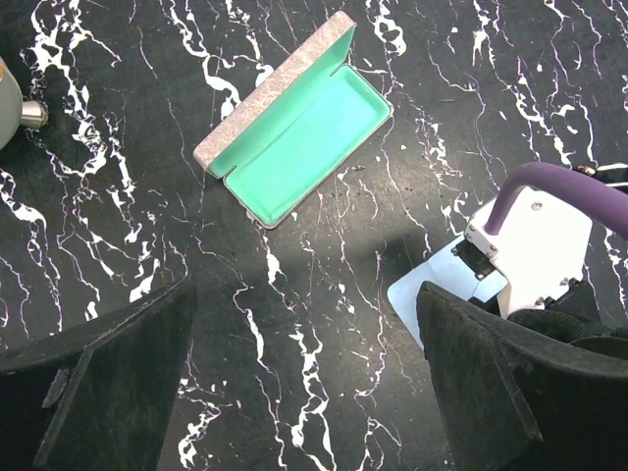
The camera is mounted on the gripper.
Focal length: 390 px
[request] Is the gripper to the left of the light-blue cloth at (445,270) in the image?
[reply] Yes.
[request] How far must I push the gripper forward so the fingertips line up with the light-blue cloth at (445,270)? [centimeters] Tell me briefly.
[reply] To be level with the light-blue cloth at (445,270), the gripper must still advance 13.2 centimeters.
